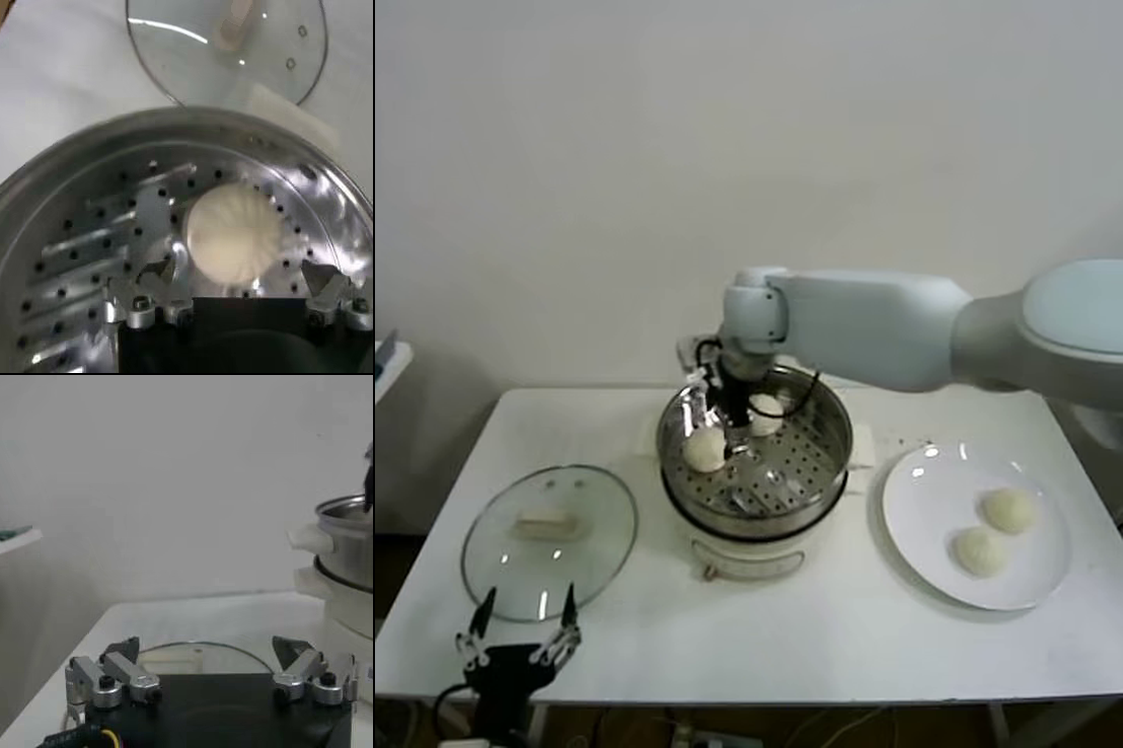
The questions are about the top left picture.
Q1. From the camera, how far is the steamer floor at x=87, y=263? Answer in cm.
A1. Roughly 25.7 centimeters.

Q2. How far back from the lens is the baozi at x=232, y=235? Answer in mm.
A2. Maybe 233 millimeters.

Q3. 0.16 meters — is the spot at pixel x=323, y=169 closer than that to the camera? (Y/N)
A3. N

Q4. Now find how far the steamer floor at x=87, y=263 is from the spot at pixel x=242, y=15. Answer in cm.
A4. Around 32.2 centimeters.

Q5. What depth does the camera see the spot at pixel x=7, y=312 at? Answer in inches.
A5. The spot at pixel x=7, y=312 sits about 9.5 inches away.

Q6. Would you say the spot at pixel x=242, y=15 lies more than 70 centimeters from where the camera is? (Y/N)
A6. N

